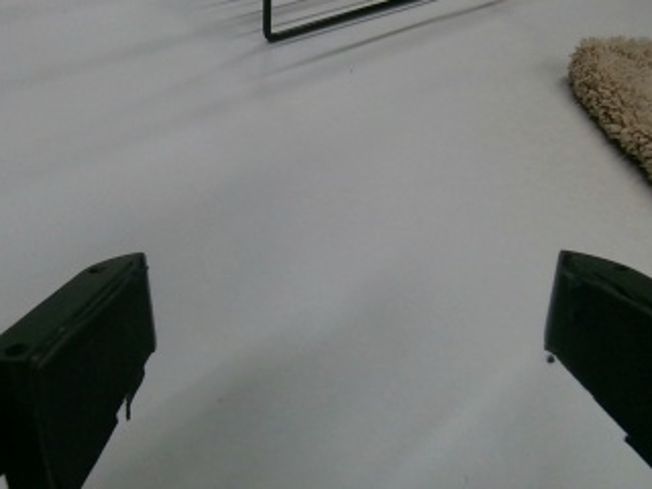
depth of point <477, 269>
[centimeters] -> ~17 centimeters
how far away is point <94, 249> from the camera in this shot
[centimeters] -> ~15 centimeters
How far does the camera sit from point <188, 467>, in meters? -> ~0.11 meters
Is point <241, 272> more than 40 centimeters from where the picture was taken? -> no
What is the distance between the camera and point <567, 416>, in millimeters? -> ~136 millimeters
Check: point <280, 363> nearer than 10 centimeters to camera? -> no
